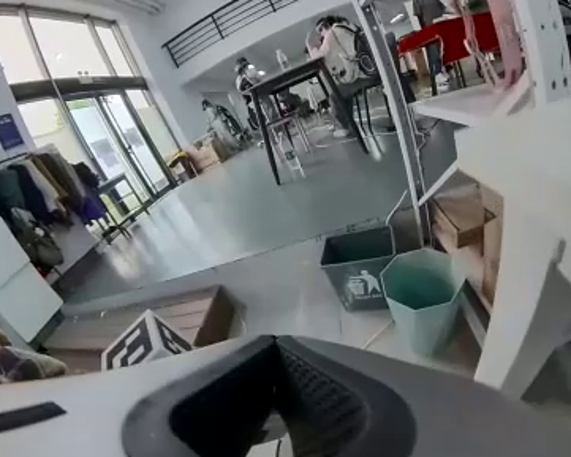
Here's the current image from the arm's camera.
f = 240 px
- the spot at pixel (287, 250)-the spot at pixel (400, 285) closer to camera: The spot at pixel (400, 285)
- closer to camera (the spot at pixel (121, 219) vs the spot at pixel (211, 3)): The spot at pixel (121, 219)
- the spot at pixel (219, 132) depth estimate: 517 cm
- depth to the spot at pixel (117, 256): 212 cm
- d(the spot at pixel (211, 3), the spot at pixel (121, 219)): 550 cm
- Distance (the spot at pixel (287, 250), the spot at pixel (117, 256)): 204 cm
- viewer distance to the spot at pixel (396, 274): 72 cm
